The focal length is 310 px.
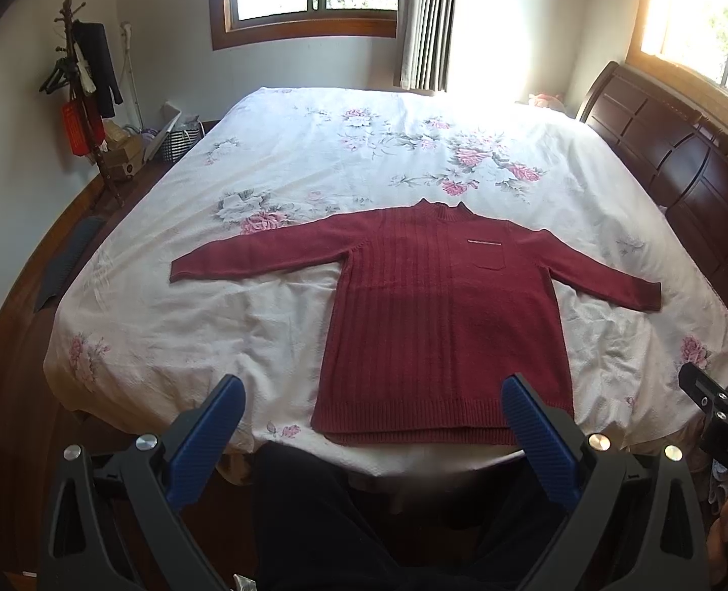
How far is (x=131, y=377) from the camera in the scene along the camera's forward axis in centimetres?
47.0

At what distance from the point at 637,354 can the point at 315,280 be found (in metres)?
0.758

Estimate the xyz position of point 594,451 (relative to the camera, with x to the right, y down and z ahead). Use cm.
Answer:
(6.4, 4.4, 6.1)

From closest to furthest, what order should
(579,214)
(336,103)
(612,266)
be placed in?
(612,266)
(579,214)
(336,103)

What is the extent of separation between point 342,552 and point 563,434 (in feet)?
1.227

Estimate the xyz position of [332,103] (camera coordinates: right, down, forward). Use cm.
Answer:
(-16.2, -95.5, 133.3)

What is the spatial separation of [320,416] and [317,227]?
1.500ft

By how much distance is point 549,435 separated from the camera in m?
0.077

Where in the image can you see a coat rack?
(81, 92)

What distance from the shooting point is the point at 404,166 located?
38.72 inches

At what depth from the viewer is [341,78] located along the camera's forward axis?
6.021 feet

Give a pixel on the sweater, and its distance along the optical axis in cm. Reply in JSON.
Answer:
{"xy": [423, 314], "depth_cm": 58.5}

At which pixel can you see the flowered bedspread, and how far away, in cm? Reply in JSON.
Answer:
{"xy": [322, 163], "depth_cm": 98.8}

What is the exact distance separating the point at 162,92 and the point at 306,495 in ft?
9.700

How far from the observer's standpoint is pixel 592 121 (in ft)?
3.992

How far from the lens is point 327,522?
1.086ft

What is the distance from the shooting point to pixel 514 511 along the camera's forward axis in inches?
14.08

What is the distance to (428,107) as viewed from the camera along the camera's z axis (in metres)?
1.326

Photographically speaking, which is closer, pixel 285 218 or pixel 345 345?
pixel 345 345
